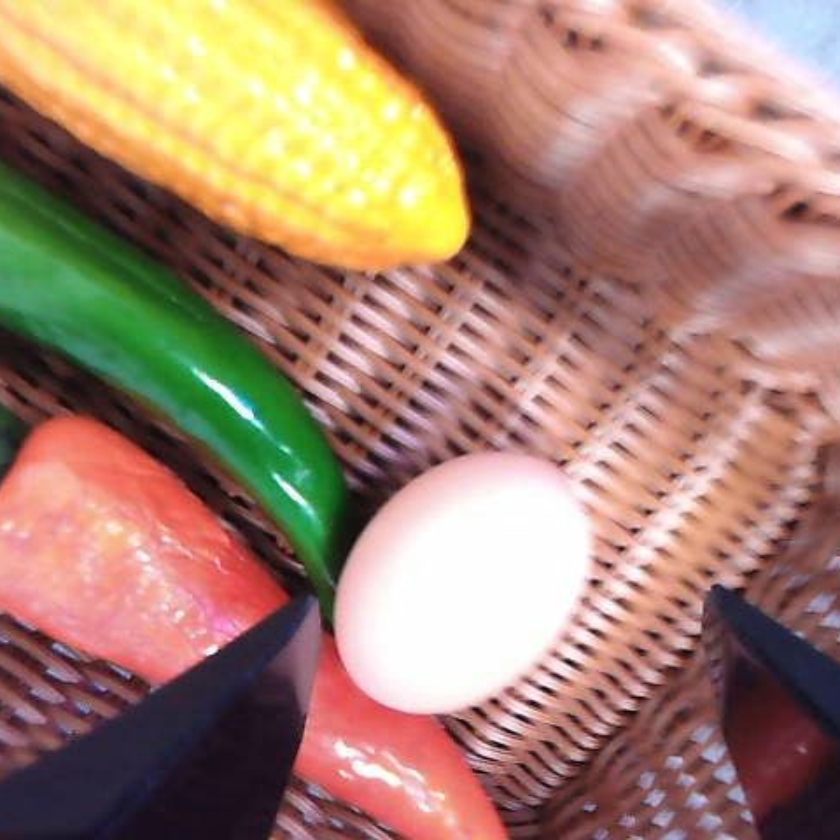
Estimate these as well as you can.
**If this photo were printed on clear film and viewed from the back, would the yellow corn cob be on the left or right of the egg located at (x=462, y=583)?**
Right

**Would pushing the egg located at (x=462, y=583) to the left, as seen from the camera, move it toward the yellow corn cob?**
Yes

